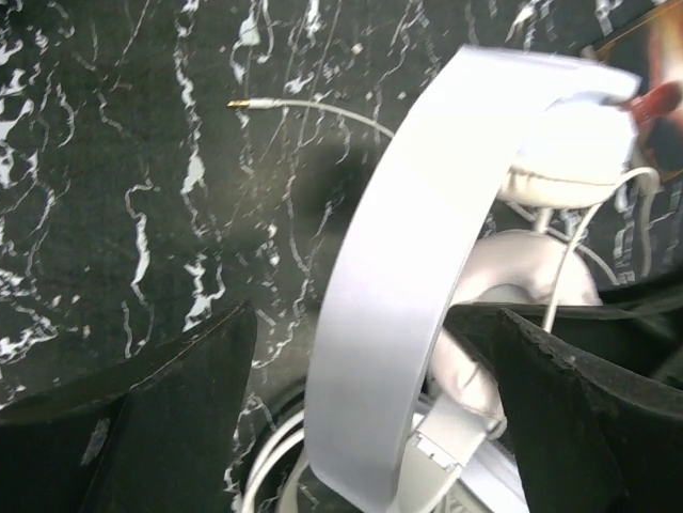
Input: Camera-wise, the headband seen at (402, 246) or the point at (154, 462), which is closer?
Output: the point at (154, 462)
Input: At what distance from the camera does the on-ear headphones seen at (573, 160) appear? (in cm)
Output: around 13.7 cm
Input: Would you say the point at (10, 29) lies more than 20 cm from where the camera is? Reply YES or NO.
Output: YES
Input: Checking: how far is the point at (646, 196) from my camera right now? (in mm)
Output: around 409 mm
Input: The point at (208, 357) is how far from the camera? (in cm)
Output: around 11.6 cm
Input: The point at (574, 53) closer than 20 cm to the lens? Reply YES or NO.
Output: NO
